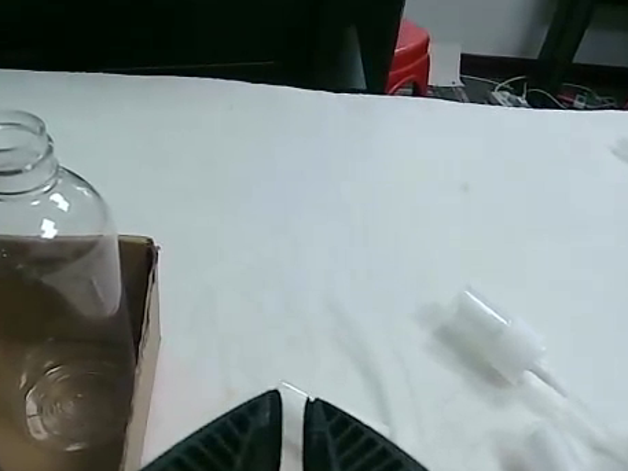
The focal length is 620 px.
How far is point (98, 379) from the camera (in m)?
0.201
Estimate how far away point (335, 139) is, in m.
0.366
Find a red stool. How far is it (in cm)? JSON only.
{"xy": [408, 69], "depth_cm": 122.4}
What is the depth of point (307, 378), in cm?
24.4
